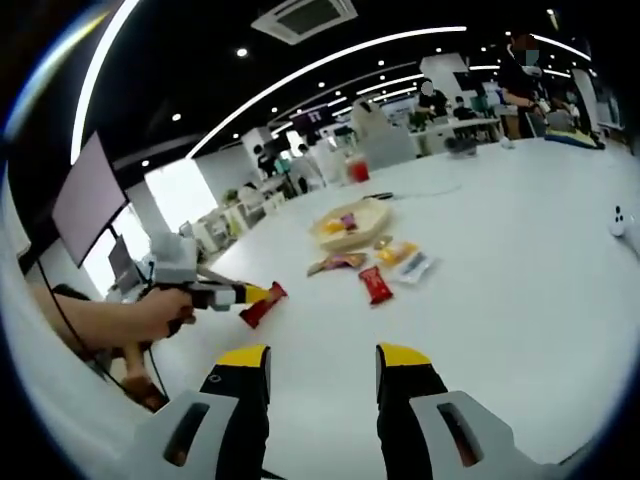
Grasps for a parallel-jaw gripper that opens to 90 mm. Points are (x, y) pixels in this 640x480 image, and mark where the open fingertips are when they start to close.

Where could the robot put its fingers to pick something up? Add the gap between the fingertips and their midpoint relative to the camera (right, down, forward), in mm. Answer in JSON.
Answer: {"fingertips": [[344, 275], [356, 251]], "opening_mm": 76, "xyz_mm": [49, 27, 391]}

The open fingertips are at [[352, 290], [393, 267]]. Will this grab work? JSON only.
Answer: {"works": false, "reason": "blocked"}

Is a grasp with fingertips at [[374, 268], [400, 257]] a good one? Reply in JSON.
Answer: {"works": false, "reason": "finger_hits_object"}

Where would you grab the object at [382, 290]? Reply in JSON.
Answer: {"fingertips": [[360, 291], [389, 278]]}

